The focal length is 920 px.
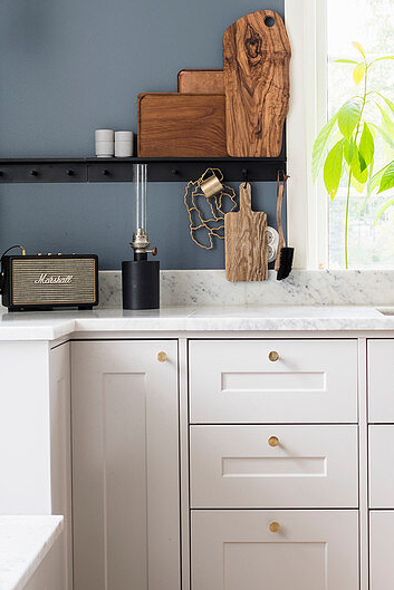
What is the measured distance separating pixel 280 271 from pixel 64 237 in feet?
2.20

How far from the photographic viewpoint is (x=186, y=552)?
92.2 inches

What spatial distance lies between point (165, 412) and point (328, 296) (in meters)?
0.72

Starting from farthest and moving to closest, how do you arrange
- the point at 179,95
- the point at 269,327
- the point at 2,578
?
1. the point at 179,95
2. the point at 269,327
3. the point at 2,578

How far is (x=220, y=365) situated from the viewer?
2306 millimetres

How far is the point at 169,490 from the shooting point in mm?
2334

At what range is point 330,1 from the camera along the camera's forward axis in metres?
2.99

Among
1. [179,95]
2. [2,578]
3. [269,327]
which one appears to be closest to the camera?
[2,578]

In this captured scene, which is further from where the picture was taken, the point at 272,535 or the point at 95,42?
the point at 95,42

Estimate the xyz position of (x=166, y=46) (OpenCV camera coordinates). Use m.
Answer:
(-0.09, -0.76, 2.79)

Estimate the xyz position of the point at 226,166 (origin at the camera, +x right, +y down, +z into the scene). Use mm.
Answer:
(88, -389, 2775)

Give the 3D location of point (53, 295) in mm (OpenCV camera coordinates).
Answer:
(-399, -1, 2596)

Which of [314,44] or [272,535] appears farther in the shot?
[314,44]

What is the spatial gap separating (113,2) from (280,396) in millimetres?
1328

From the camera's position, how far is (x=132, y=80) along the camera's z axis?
2799 millimetres

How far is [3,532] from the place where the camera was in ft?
6.50

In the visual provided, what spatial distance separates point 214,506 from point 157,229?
0.89m

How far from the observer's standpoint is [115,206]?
2819mm

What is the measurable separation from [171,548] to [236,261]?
85 cm

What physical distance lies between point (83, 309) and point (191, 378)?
476 millimetres

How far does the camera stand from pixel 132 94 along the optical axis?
2803 mm

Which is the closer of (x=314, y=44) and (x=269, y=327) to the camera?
(x=269, y=327)

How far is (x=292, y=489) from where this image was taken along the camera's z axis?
7.58 feet
